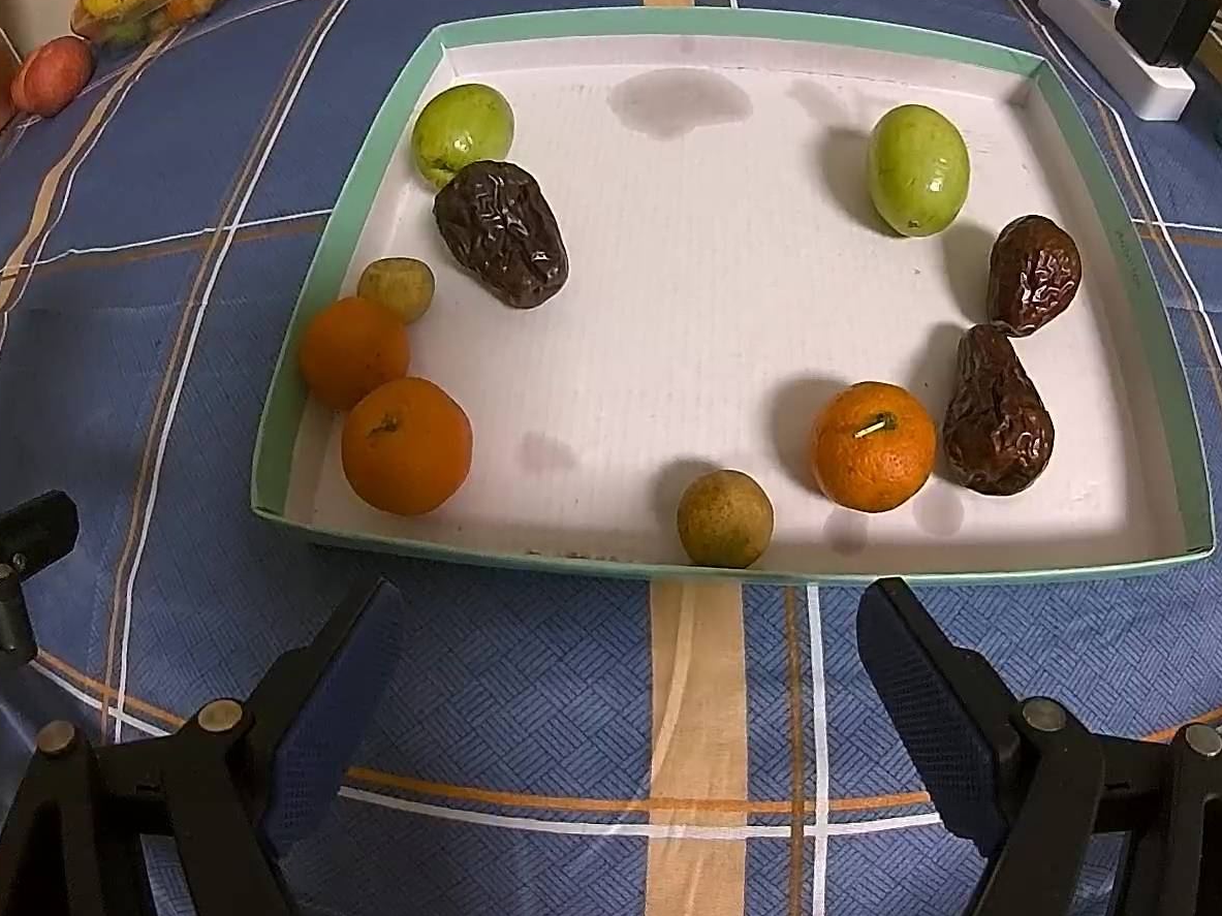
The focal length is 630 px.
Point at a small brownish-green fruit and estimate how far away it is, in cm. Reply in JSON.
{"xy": [723, 516], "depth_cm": 15.5}
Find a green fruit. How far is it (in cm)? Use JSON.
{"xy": [918, 153], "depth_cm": 18.4}
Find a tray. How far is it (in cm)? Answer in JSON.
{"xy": [694, 144], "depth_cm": 23.7}
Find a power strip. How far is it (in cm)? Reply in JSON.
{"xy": [1079, 4], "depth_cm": 25.1}
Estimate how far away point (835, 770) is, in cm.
14.4
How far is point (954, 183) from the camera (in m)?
0.184
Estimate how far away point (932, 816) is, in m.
0.134
